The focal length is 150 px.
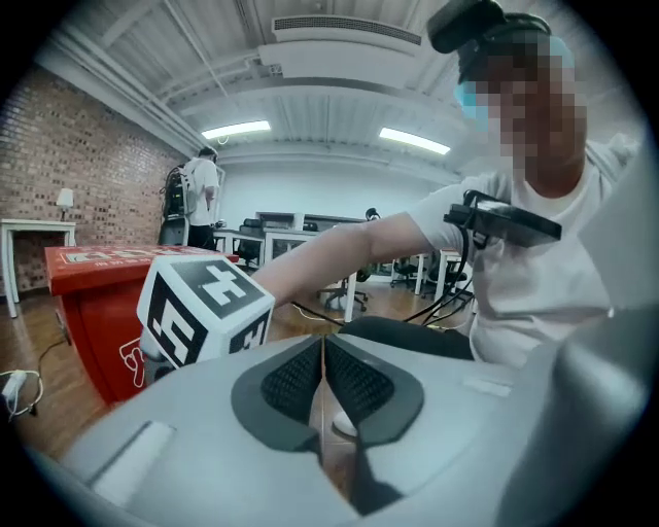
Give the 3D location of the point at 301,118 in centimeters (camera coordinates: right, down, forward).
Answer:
(-42.8, -225.1, 190.9)

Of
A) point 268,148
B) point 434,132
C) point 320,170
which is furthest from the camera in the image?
point 320,170

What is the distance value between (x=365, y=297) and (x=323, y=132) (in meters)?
2.725

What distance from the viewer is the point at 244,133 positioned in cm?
207.9

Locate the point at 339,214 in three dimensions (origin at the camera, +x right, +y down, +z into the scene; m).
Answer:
(0.200, -0.892, 2.826)

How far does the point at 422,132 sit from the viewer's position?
177.7 centimetres

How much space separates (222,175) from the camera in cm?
246.3

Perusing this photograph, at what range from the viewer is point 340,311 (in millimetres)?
1314

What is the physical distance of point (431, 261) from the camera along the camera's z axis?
183.6 cm

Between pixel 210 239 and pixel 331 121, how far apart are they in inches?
95.50

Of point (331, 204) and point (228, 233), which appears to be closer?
point (228, 233)

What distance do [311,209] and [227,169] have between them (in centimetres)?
200.0

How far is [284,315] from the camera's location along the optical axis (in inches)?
44.78

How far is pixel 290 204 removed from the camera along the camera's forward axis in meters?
2.770

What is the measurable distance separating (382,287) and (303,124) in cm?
296.6

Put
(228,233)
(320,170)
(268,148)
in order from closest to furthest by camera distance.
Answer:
(228,233) → (268,148) → (320,170)

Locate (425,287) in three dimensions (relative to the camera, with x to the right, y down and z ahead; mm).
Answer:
(1647, 431, 2376)

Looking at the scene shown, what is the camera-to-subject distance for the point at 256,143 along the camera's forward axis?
230.1cm

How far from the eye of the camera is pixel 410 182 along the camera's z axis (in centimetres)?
276.3

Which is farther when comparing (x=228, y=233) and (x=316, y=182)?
(x=316, y=182)

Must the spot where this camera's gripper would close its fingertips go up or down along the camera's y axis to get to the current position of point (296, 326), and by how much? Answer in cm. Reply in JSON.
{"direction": "down", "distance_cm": 37.9}

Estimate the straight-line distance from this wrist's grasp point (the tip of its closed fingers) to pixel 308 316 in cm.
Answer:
112.7

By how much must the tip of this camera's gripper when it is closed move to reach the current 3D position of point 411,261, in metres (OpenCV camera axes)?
(1.316, -0.059, 2.210)

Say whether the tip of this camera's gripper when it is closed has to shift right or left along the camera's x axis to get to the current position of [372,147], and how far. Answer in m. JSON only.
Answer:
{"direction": "right", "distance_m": 0.809}

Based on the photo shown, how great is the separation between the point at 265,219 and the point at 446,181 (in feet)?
11.973

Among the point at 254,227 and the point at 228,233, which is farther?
the point at 254,227

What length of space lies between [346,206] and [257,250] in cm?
177.6
